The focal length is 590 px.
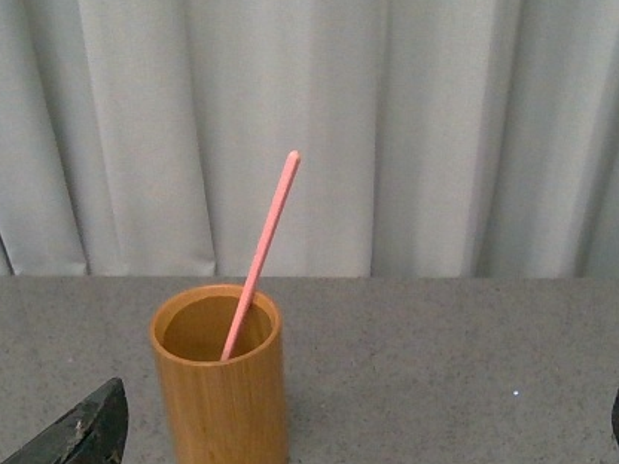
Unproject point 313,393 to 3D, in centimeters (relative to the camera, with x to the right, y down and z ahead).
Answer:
(0.3, 13.5, 48.7)

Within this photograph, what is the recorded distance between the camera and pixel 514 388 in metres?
0.49

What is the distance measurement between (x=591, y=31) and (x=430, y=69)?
0.15 meters

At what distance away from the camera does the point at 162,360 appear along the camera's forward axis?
1.116ft

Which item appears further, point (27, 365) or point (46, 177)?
point (46, 177)

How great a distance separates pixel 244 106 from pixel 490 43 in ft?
0.76

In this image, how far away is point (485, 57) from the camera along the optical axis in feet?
1.76

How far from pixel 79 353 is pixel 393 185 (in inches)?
13.93

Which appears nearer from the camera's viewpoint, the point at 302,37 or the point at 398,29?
the point at 302,37

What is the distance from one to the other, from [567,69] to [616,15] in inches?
2.42

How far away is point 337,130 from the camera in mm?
566

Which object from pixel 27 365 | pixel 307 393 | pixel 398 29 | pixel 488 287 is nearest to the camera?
pixel 307 393

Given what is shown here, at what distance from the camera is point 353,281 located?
63.5cm

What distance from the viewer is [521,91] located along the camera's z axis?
60.3cm

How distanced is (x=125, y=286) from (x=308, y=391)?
25.0cm

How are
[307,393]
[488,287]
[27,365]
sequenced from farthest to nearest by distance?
1. [488,287]
2. [27,365]
3. [307,393]

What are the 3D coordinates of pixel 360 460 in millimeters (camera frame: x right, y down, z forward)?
(38, 168, 427)

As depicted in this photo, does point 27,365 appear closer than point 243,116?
Yes

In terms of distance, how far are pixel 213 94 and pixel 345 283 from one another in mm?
235

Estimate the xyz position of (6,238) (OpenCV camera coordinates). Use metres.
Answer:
(-0.319, 0.007, 0.623)

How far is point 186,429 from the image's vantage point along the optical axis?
36.1 cm

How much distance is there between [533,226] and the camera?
0.66m

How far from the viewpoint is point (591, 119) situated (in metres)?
0.57
